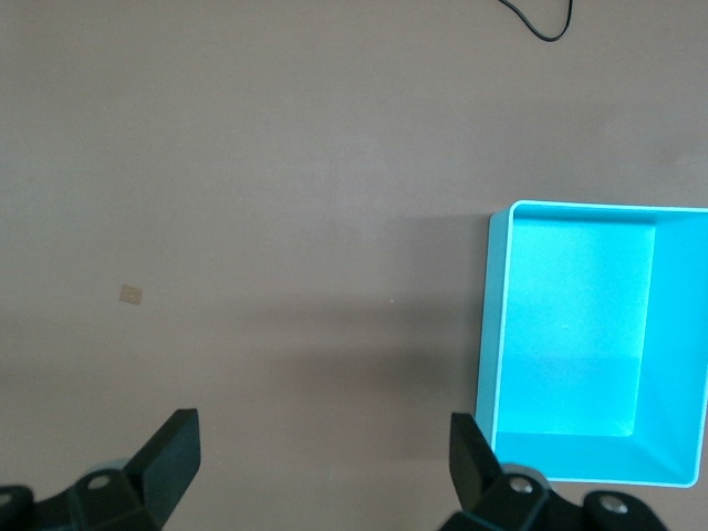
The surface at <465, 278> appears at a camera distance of 573 millimetres.
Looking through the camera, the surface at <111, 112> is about 555 millimetres away.
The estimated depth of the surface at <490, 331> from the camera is 533 millimetres.
